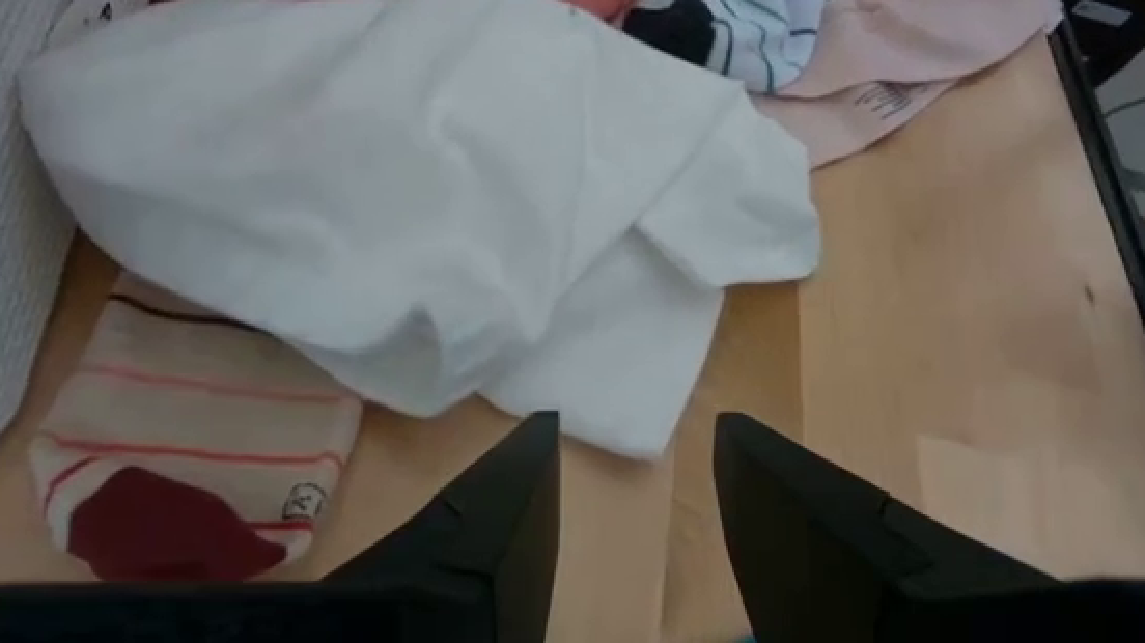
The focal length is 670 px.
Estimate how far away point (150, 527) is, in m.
0.153
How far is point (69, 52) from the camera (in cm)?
16.9
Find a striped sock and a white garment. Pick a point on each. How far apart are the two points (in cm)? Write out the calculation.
Striped sock: at (198, 430), depth ~ 17.6 cm
White garment: at (411, 171), depth ~ 17.6 cm
Offset across the image ~ 8.8 cm
Depth offset = 17.6 - 17.6 = 0.0 cm
Total distance = sqrt(offset across the image**2 + depth offset**2) = sqrt(8.8**2 + 0.0**2) = 8.8 cm
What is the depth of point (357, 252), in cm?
16.2
